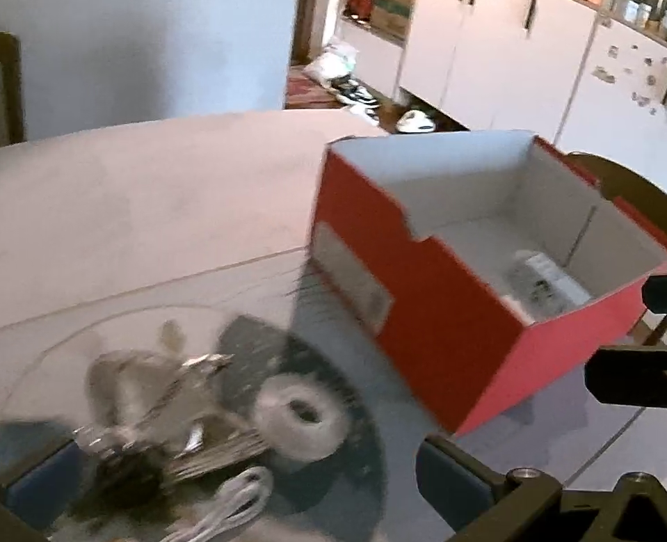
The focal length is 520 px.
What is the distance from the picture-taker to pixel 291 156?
0.597 metres

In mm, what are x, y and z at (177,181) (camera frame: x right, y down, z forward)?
(-157, -94, 513)

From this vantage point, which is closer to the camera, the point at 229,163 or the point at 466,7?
the point at 229,163

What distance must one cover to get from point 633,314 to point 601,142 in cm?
168.6

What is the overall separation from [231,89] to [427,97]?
1459 mm

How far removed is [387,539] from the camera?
0.885 feet

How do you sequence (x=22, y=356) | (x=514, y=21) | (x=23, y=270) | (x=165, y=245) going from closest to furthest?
1. (x=22, y=356)
2. (x=23, y=270)
3. (x=165, y=245)
4. (x=514, y=21)

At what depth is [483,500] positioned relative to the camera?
0.329ft

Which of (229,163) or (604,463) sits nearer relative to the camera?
(604,463)

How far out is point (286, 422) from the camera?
0.292 meters

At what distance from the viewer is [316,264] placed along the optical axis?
1.444 ft

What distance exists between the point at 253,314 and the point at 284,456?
0.128 metres

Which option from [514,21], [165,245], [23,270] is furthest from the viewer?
[514,21]

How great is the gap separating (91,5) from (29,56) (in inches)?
7.11

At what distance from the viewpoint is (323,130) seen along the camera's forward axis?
0.668 meters

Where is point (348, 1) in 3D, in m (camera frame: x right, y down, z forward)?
(0.143, -1.590, 2.787)

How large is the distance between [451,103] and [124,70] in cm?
169.4

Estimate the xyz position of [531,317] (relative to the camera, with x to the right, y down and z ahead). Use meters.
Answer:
(0.183, 0.039, 0.452)

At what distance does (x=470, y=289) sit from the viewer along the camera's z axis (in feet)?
0.975

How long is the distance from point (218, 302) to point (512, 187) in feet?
1.172

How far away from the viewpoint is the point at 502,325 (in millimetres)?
280

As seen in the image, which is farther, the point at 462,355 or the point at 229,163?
the point at 229,163

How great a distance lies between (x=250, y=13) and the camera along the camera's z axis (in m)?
1.207
